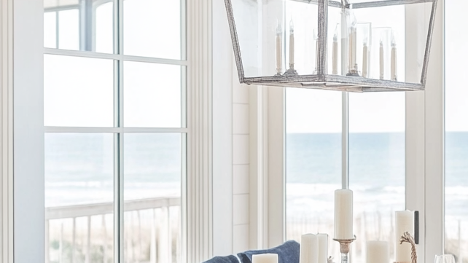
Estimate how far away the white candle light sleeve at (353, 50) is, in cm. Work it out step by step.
Endpoints: (352, 20), (352, 75)
Real size ≈ 16.8 cm
Apparent size = 75 - 20 = 55 px
Focal length ≈ 990 px
Depth = focal length · real size / apparent size = 990 · 16.8 / 55 = 302.4 cm
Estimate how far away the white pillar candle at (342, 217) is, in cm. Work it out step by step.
Endpoints: (343, 189), (343, 239)
Real size ≈ 17.4 cm
Apparent size = 239 - 189 = 50 px
Depth = focal length · real size / apparent size = 990 · 17.4 / 50 = 344.5 cm
